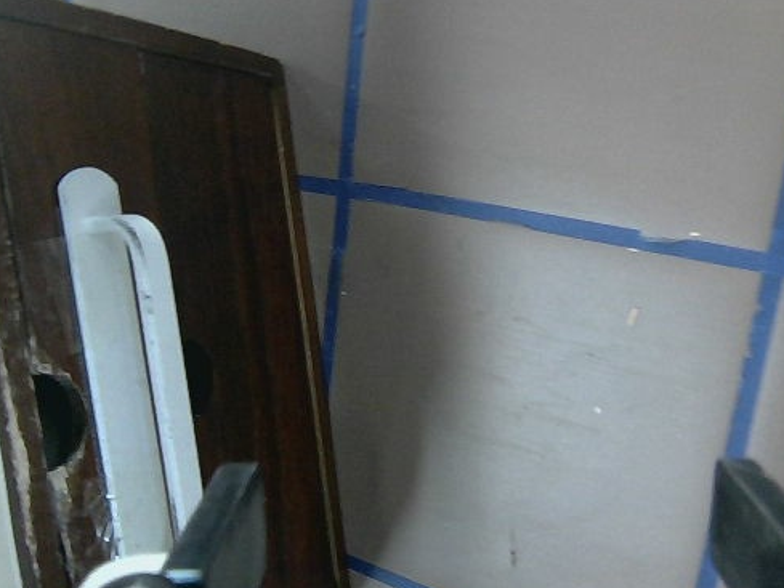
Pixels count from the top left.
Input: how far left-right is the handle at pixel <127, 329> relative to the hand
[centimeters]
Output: 14.1 cm to the left
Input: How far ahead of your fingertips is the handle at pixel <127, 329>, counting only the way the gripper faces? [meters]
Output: 0.152 m
